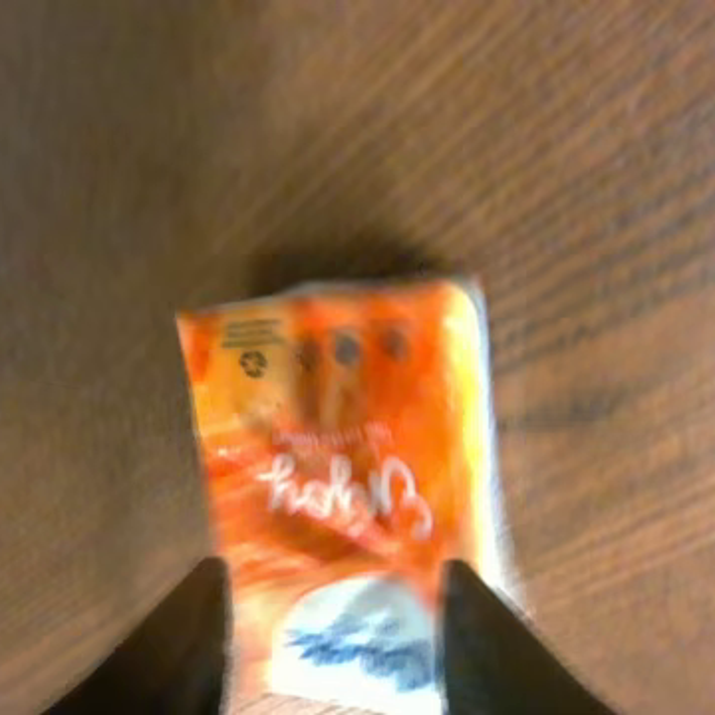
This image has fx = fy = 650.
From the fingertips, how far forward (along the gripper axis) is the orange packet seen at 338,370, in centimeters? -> Approx. 2.0 cm.
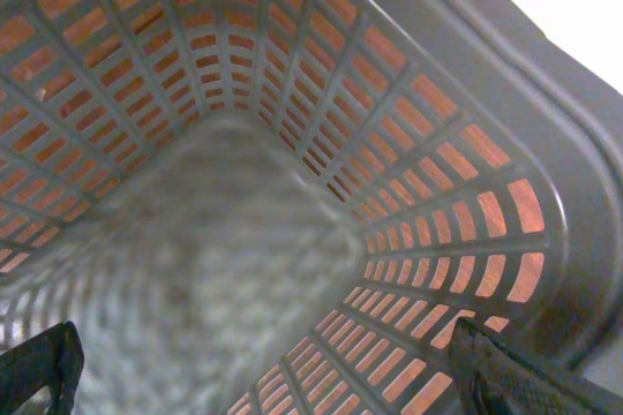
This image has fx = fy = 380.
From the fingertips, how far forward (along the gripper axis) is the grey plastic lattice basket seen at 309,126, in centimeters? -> Approx. 24.9 cm.
